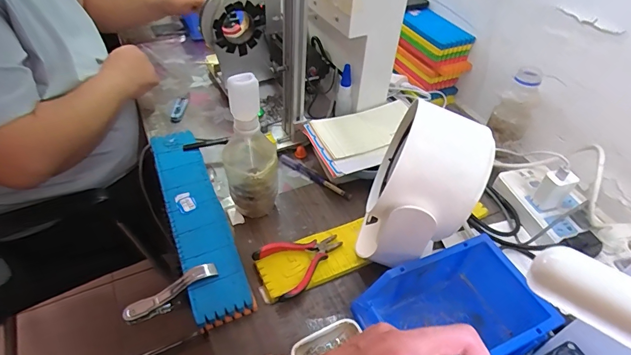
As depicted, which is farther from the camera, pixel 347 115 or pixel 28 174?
pixel 347 115

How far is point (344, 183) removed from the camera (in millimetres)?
642

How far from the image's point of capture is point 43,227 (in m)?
0.662

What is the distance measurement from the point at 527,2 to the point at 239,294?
622mm

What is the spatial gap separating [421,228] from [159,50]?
93.0 cm

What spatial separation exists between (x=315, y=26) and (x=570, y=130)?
1.540ft

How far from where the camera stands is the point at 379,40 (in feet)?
1.979

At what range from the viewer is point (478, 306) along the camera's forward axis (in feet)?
1.563

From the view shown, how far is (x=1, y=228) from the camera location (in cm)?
63.6

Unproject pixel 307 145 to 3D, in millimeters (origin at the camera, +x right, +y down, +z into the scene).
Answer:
(-15, -57, 685)

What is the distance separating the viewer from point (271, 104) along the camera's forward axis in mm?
764

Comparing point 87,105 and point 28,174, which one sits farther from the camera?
point 87,105

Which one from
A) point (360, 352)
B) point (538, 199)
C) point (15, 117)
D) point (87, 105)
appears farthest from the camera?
point (87, 105)

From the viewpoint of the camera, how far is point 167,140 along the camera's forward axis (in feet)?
2.227

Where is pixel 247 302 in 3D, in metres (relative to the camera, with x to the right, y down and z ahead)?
(-0.081, 0.149, 0.460)

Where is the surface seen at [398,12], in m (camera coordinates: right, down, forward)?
(0.125, -0.248, 0.580)

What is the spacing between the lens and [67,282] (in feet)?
2.578

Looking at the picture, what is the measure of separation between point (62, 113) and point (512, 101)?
2.271 feet

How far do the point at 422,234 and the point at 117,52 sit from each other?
67.0 cm

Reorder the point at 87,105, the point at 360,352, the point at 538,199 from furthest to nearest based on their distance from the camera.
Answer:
1. the point at 87,105
2. the point at 538,199
3. the point at 360,352

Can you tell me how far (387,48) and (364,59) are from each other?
0.140ft

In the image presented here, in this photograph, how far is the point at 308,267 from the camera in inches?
19.71

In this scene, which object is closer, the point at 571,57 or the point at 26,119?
the point at 26,119
